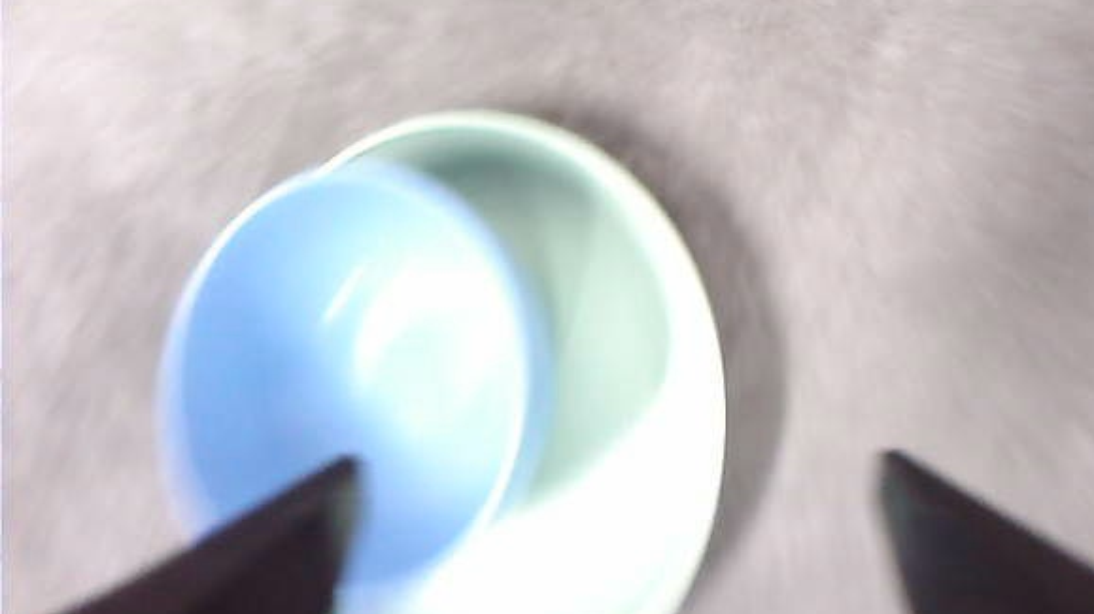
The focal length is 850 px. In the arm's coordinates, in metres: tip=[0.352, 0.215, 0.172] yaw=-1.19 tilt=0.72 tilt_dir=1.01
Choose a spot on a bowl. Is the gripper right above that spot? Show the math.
Bowl: pixel (348, 342)
Spot straight below the gripper: (842, 461)
Error right in the image ≈ -0.164 m
Error up in the image ≈ 0.038 m
Image right, in the arm's axes = (cos(yaw), sin(yaw)) = (cos(-1.19), sin(-1.19)) = (0.372, -0.928)
Image up, in the arm's axes = (-sin(yaw), cos(yaw)) = (0.928, 0.372)
Move = error right × image right + error up × image up = -0.164 × (0.372, -0.928) + 0.038 × (0.928, 0.372) = (-0.026, 0.166) m
New position = tip + move = (0.352, 0.215) + (-0.026, 0.166) = (0.326, 0.381) m
Length of the move = √((-0.026)² + 0.166²) = 0.168 m
Lined up (within 0.02 m)? 0.168 ≥ 0.02, so no
